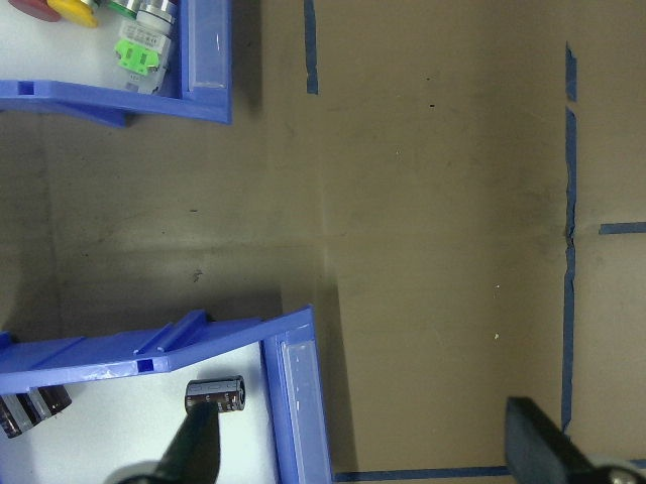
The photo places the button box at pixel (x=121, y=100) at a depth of 317 millimeters.
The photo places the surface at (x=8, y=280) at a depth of 437 millimeters.
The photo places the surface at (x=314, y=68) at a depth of 420 millimeters.
